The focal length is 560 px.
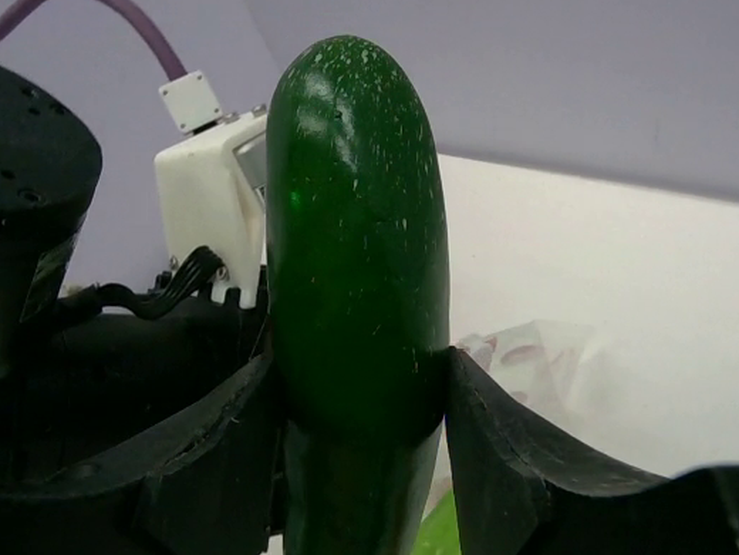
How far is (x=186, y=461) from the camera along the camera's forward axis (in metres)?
0.079

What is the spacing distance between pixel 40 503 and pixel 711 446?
44.8 cm

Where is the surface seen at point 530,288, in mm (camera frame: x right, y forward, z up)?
(156, 539, -10)

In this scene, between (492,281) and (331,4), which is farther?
(331,4)

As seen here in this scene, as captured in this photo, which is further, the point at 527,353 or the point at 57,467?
the point at 527,353

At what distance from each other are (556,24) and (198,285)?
435mm

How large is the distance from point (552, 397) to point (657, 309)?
0.397 feet

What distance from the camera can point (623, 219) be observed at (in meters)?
0.552

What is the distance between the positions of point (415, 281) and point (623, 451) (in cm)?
36.0

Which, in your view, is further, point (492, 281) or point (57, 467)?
point (492, 281)

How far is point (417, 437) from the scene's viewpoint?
5.33 inches

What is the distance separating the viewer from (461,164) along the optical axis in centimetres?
70.4

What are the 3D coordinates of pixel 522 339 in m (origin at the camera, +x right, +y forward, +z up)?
(0.138, 0.505, -0.056)

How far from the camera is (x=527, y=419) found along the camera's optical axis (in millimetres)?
95

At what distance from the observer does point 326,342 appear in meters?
0.124

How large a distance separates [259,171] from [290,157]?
0.079 m

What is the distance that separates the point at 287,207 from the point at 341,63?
0.107 feet

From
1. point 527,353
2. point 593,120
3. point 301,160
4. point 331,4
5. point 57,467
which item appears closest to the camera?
point 301,160

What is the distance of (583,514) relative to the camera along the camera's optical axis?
4.5 cm

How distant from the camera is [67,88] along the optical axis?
62.9cm

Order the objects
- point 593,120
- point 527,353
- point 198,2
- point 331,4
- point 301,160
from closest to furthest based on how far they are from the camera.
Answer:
1. point 301,160
2. point 527,353
3. point 593,120
4. point 331,4
5. point 198,2

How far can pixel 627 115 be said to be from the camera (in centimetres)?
52.6

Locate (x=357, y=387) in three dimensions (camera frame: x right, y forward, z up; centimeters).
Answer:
(-0.3, 12.6, -2.5)
